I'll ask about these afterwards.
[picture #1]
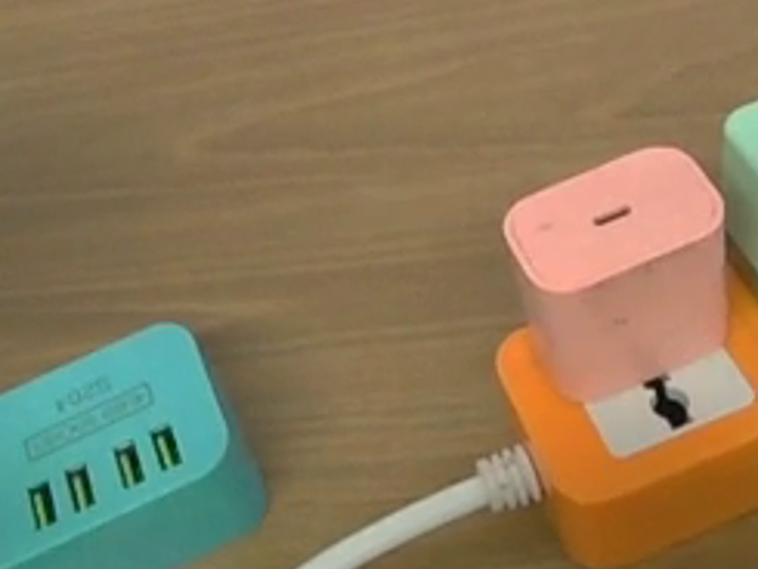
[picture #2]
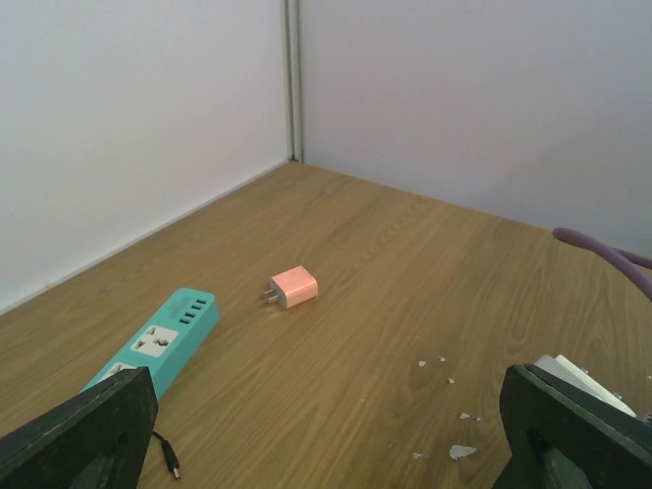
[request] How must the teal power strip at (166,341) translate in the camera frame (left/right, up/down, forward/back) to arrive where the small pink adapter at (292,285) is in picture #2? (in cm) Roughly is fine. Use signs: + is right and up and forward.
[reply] [12, 5, 8]
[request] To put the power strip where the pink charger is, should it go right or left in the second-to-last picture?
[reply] right
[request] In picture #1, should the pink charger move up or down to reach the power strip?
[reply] down
